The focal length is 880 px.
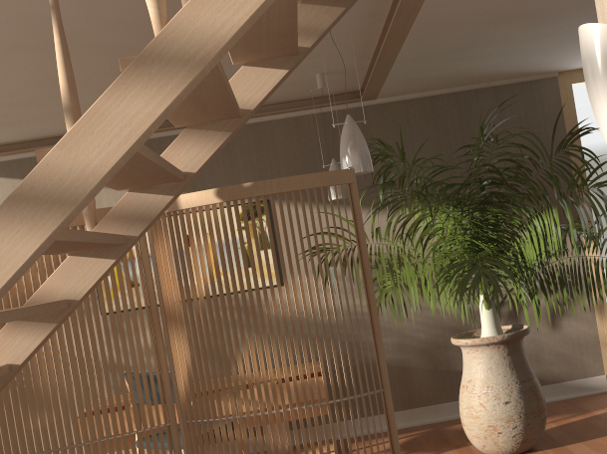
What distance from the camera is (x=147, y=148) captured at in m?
2.17

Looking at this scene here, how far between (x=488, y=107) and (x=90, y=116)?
496 centimetres

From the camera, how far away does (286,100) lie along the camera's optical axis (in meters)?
6.36

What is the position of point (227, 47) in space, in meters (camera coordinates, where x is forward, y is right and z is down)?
(1.95, -0.16, -0.39)

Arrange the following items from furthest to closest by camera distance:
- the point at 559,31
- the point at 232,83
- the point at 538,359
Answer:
the point at 538,359, the point at 559,31, the point at 232,83

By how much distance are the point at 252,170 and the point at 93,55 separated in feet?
7.40

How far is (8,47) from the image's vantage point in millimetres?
3990

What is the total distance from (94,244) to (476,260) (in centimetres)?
289

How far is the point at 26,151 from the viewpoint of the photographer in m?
6.39

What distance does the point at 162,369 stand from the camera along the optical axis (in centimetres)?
312

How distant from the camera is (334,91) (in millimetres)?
6290

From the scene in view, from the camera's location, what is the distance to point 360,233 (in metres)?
3.07

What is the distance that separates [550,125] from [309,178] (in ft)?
13.0

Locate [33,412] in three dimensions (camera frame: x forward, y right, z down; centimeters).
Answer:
(299, -90, 62)

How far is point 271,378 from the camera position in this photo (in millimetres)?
2991

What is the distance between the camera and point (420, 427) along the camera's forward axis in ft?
20.6

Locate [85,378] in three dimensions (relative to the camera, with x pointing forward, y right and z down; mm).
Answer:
(3024, -735, 514)

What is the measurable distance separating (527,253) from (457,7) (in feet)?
5.15

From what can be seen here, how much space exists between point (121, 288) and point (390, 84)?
328 centimetres

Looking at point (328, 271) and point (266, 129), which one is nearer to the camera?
point (328, 271)

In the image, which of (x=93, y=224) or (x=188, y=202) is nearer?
(x=93, y=224)

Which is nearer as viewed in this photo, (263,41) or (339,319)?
(263,41)

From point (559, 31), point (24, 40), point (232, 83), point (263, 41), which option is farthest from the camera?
point (559, 31)
